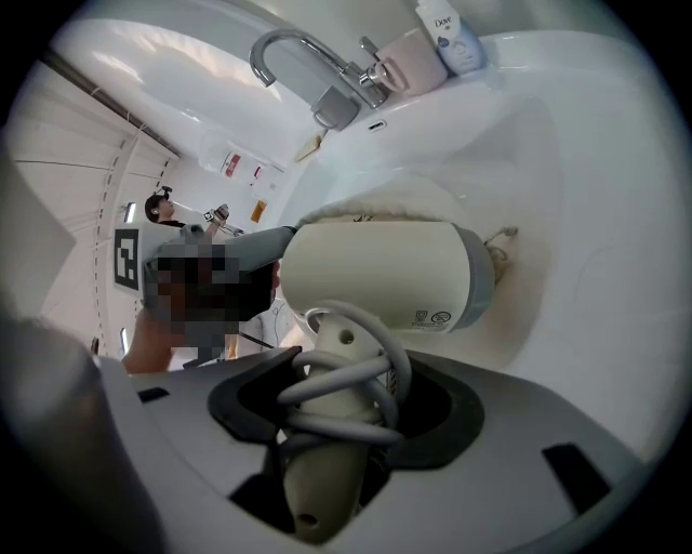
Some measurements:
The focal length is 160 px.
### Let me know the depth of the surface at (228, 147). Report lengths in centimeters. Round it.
94 cm

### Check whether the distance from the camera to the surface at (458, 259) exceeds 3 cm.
yes

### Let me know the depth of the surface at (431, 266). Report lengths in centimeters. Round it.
8 cm

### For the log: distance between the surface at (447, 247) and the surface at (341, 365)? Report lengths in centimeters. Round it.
8 cm

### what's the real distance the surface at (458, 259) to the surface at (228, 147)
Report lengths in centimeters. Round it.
163 cm

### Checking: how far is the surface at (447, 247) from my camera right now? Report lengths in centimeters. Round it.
8 cm

